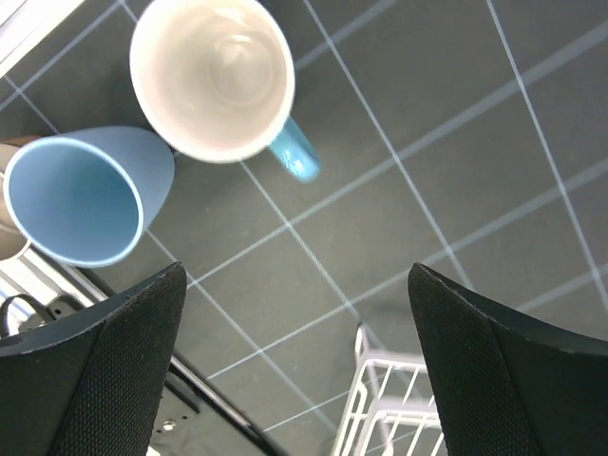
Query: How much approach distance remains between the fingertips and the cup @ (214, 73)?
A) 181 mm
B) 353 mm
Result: A) 181 mm
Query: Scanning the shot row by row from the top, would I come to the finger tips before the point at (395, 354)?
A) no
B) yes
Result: B) yes
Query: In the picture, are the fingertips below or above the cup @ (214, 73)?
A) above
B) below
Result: B) below
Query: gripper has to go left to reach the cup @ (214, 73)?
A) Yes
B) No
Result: A) Yes
